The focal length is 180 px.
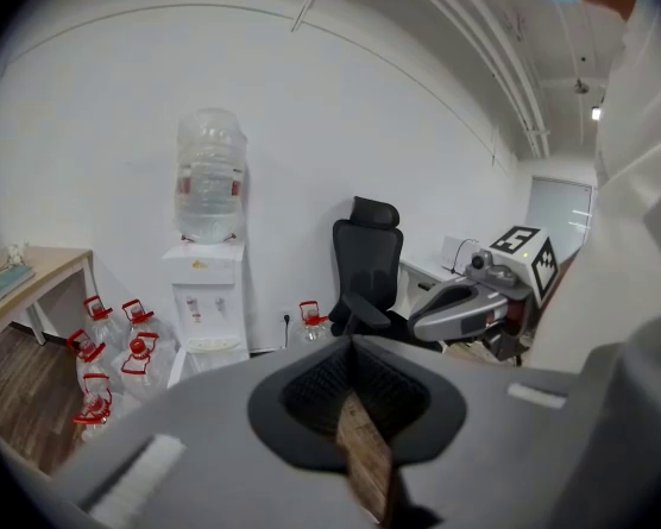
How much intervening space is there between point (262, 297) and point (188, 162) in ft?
2.579

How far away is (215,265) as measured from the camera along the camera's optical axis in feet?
1.989

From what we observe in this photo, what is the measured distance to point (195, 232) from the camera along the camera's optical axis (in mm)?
599

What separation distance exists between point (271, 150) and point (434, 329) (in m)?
0.974

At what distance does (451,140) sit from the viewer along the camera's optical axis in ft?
3.800

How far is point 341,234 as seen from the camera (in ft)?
3.199

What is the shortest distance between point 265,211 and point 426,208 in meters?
1.181

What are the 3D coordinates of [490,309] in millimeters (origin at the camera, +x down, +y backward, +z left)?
(48, -139, -157)

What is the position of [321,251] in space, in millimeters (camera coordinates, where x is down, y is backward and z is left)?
(-79, -1082, 55)

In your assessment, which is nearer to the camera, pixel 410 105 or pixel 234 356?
pixel 234 356

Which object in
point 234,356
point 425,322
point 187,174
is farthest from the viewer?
point 234,356

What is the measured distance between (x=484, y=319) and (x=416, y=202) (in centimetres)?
130.1

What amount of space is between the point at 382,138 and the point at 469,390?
127.4cm

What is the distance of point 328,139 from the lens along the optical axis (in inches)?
33.66

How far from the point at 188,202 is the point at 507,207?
360.5 centimetres

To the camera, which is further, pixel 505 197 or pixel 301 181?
pixel 505 197

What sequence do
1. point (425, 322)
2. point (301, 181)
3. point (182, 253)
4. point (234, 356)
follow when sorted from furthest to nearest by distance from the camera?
point (301, 181)
point (234, 356)
point (182, 253)
point (425, 322)

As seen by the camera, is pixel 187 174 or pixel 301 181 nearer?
pixel 187 174

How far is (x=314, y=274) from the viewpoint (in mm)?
1117

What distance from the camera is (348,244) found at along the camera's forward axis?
3.282ft

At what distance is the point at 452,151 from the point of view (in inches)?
47.10

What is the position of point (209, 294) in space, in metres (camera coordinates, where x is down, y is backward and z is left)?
(0.124, -0.646, 0.479)

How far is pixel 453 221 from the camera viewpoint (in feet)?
4.783
